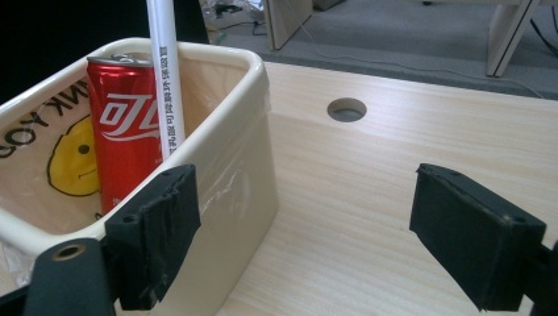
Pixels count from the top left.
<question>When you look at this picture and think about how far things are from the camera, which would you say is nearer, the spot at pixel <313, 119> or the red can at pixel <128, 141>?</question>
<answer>The red can at pixel <128, 141></answer>
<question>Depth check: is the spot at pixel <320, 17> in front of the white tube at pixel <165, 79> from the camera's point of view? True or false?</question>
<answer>False</answer>
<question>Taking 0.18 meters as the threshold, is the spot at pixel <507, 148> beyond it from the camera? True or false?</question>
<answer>True</answer>
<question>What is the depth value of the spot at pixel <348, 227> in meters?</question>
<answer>0.259 meters</answer>
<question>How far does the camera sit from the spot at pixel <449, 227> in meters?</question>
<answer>0.079 meters</answer>
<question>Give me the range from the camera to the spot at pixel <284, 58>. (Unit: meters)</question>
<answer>1.694 meters</answer>
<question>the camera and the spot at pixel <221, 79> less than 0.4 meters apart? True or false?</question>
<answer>True</answer>
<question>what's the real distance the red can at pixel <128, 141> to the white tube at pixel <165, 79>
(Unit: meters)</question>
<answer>0.053 meters</answer>
